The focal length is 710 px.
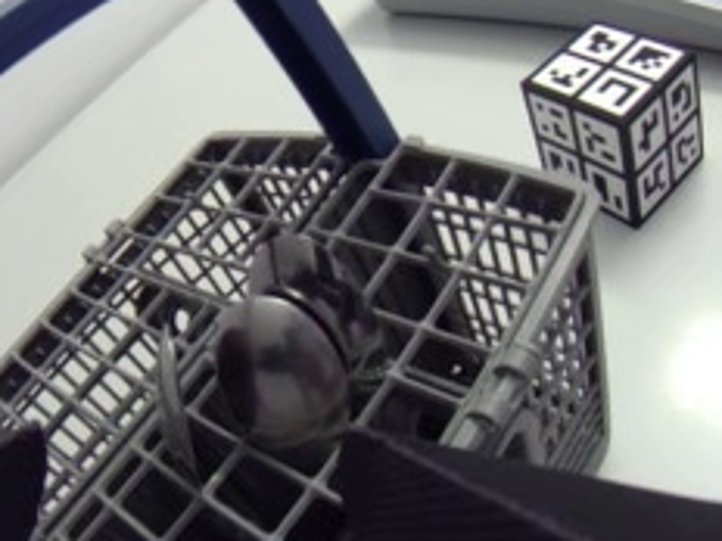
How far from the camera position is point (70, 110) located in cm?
64.7

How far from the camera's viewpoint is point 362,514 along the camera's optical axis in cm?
10.4

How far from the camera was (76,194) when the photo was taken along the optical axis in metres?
0.518

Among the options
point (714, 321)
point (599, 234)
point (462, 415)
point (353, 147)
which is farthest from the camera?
point (599, 234)

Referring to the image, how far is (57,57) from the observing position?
2.041 feet

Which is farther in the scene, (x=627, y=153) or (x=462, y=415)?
(x=627, y=153)

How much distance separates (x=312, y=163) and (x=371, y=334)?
9.1cm

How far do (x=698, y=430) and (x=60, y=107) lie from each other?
623 millimetres

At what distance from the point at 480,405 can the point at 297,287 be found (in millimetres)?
44

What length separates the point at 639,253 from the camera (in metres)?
0.298

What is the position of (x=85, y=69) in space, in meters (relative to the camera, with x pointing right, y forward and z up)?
(-0.270, 0.647, 0.204)

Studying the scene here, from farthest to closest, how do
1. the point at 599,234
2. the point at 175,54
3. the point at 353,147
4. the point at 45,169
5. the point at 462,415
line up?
the point at 175,54 → the point at 45,169 → the point at 599,234 → the point at 353,147 → the point at 462,415

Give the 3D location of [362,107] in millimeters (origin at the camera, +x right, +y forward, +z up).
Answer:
(1, 190, 44)

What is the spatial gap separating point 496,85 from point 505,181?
0.253 m

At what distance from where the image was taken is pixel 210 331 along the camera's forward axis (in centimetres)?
17.8

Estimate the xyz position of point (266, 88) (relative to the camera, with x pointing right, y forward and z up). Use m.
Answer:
(-0.069, 0.518, 0.138)

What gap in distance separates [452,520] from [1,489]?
5.7cm

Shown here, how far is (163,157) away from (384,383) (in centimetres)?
40.3

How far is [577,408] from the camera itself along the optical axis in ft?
0.653

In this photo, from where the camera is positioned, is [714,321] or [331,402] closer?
[331,402]

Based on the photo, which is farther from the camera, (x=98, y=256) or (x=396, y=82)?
(x=396, y=82)

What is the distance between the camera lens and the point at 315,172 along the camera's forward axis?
210 mm

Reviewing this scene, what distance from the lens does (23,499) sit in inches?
3.47
